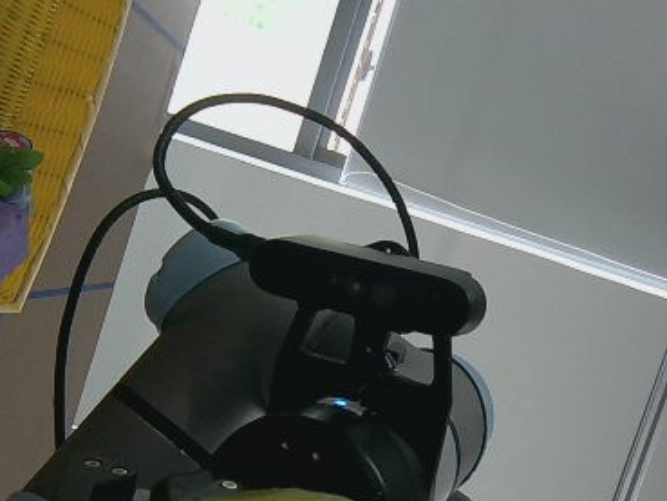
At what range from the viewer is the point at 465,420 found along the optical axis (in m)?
0.405

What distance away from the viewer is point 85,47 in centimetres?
90.6

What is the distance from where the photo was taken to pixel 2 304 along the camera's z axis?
86.9 centimetres

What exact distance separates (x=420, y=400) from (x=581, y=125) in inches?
79.15

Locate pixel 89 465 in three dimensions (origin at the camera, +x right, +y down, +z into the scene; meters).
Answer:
(-0.093, 0.083, 0.321)

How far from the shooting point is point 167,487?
280mm

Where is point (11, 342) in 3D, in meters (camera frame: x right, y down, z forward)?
(-0.401, 0.116, 1.058)

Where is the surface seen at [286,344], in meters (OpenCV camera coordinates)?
(-0.020, 0.039, 0.349)

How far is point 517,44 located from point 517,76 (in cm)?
8.2

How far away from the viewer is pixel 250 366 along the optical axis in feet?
1.355

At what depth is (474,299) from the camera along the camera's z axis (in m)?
0.298

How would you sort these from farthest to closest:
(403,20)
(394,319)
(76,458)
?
(403,20) → (76,458) → (394,319)

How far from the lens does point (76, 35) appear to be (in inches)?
35.52

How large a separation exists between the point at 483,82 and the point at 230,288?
1892mm

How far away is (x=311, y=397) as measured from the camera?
1.138 ft

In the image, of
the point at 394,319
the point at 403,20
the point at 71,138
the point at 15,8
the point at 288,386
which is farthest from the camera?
the point at 403,20

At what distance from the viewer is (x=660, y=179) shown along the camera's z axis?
2197 mm

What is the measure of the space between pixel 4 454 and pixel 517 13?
166.0 cm

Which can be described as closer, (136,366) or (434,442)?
(434,442)

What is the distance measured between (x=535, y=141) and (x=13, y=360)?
60.26 inches

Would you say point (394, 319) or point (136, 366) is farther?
point (136, 366)

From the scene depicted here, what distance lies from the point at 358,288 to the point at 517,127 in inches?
78.26
